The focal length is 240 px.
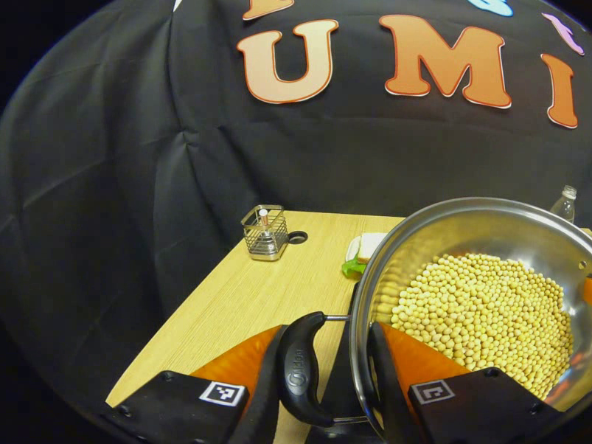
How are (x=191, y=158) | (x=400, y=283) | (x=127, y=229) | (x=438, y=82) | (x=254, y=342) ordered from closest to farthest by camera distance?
(x=254, y=342), (x=400, y=283), (x=438, y=82), (x=127, y=229), (x=191, y=158)

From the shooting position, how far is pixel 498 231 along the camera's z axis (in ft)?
0.572

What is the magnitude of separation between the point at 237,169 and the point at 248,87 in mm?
328

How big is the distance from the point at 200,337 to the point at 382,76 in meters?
0.762

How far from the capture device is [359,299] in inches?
4.85

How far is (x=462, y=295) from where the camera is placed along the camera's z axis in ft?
0.510

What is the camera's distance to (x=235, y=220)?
907 millimetres

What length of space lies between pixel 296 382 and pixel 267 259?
466 millimetres

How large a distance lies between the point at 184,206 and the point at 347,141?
57.9 centimetres

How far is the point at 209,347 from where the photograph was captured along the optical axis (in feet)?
1.077

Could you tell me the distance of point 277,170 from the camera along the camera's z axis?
0.748 meters

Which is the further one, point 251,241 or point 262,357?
point 251,241

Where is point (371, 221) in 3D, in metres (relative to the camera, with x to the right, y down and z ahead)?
(0.216, -0.001, 0.654)

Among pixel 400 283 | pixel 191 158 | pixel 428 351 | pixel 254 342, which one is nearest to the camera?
pixel 428 351

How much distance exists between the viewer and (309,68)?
512 millimetres

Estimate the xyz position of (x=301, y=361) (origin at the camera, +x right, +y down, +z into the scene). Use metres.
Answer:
(0.001, 0.076, 0.096)

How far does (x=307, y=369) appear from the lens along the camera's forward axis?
0.301ft

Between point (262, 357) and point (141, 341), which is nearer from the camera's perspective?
point (262, 357)

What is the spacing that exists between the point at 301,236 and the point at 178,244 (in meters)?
0.445

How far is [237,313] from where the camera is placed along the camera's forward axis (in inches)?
15.83

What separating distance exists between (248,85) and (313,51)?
230 millimetres

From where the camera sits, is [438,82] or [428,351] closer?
[428,351]

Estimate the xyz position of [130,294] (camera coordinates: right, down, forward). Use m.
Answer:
(-0.529, 0.255, 0.578)
